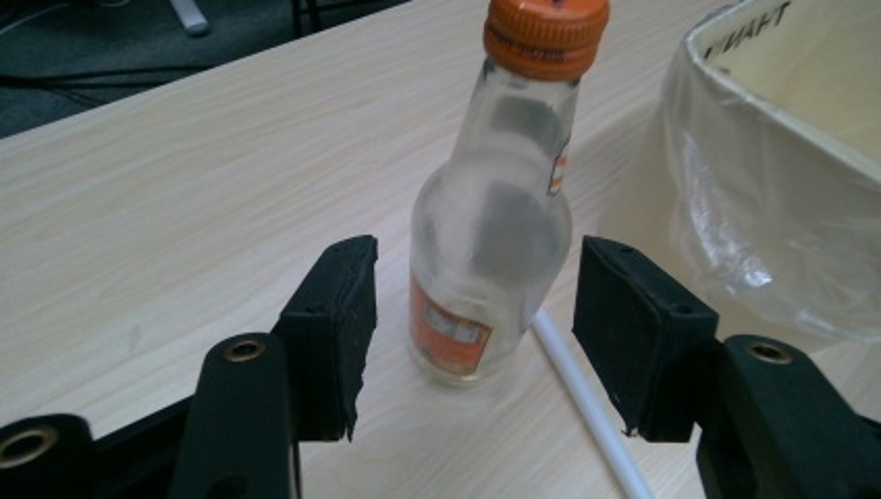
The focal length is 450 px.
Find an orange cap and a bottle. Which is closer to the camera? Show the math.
Orange cap: pixel (543, 34), depth: about 9.9 cm
Bottle: pixel (491, 229), depth: about 15.2 cm
Compare the depths: 9.9 < 15.2
Closer to the camera: orange cap
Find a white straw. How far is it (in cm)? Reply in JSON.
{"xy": [589, 402], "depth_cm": 25.6}
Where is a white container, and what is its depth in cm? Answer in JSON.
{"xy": [744, 204], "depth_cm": 20.0}
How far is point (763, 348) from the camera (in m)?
0.07
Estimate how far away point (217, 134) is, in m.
0.36
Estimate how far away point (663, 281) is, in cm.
8.3
